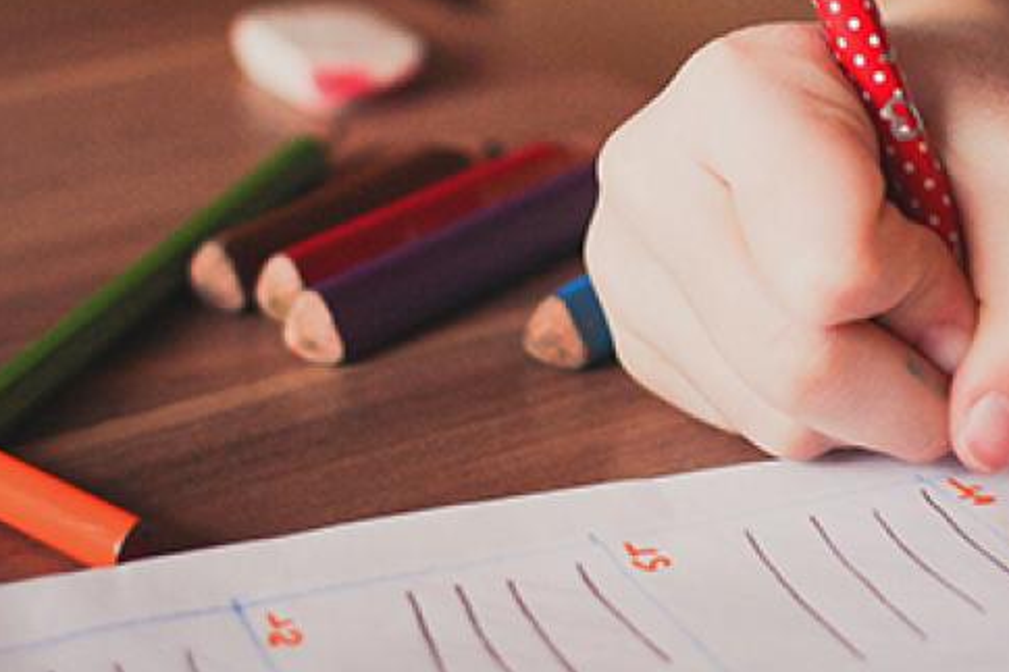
physical length of the white eraser at 325,53 - 32 millimetres
estimated width of the purple colored pencil at 442,269 - 10 millimetres
the red colored pencil at 406,221 compared to the white eraser at 325,53, nearer - the red colored pencil
spatial distance the red colored pencil at 406,221 to the white eraser at 325,53 - 88 millimetres
the blue colored pencil at 571,329 physical width - 12 millimetres
